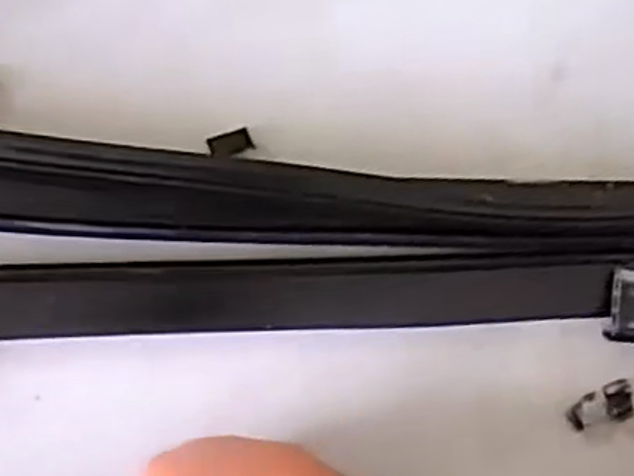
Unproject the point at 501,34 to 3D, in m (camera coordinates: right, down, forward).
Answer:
(0.079, -0.086, 0.421)

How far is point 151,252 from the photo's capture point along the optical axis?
395 mm

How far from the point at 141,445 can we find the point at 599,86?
253 millimetres

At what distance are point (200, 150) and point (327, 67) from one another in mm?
63

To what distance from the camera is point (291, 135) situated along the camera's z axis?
400mm

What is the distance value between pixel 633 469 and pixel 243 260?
7.71 inches

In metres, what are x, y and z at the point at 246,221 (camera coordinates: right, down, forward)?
(-0.030, -0.007, 0.398)

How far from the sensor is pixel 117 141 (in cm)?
39.2

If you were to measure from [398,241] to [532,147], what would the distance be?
7.3 cm

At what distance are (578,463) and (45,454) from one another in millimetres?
230

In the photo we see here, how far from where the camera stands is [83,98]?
1.281 ft

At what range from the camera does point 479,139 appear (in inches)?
16.36

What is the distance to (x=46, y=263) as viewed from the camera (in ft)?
1.28

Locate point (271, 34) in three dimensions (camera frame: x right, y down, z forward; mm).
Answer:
(-19, -83, 398)

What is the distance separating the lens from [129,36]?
39.3cm

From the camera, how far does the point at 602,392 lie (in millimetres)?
423

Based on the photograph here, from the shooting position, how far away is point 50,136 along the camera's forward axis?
0.39 metres
